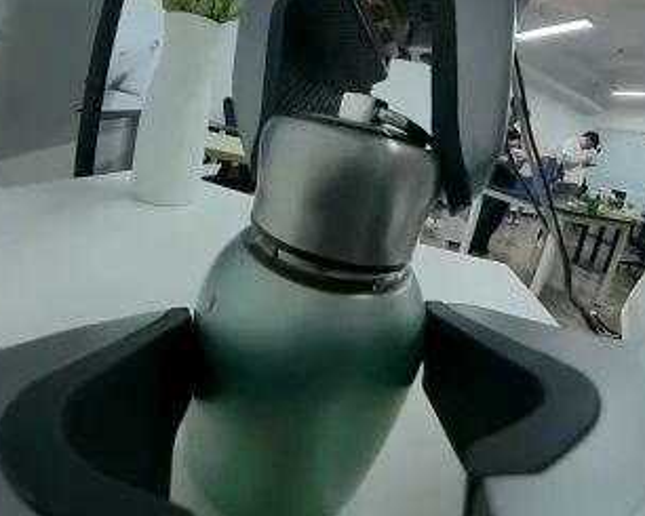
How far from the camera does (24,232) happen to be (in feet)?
0.717

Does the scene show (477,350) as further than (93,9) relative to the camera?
No

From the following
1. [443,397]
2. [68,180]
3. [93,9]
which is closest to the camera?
[443,397]

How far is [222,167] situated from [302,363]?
1688 millimetres

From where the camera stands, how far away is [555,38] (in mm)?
2977

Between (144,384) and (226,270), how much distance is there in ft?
0.130

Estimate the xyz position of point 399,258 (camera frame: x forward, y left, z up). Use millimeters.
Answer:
(95, -22, 0)

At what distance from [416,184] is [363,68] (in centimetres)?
11.1

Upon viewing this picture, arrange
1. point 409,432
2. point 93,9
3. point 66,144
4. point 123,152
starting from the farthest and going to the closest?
point 123,152
point 66,144
point 93,9
point 409,432

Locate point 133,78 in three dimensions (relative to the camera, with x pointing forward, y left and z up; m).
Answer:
(0.552, 0.423, 0.368)

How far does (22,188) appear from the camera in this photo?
0.921 ft

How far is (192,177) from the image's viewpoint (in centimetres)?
38.5

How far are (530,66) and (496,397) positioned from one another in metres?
4.979

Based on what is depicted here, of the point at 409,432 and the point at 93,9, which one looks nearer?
the point at 409,432

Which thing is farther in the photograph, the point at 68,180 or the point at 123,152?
the point at 123,152

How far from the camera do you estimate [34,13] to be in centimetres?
44.6

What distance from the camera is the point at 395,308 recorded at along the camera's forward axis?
0.322 ft

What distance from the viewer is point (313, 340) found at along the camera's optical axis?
0.090 meters

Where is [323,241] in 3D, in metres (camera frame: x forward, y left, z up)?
(0.086, 0.000, 0.004)

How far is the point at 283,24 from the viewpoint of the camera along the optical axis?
10.2cm

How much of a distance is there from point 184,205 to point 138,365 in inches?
13.83

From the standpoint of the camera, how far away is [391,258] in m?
0.093

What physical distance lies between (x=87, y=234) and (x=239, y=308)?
25.4 cm
